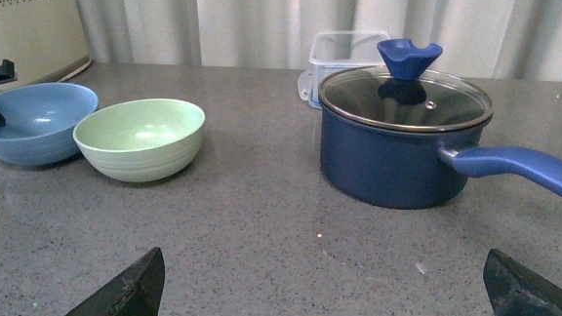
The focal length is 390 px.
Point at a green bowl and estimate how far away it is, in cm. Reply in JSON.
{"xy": [144, 139], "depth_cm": 47.3}
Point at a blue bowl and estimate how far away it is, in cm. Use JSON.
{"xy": [43, 113], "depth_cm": 50.2}
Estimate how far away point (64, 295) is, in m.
0.286
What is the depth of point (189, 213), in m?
0.372
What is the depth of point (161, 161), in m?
0.382
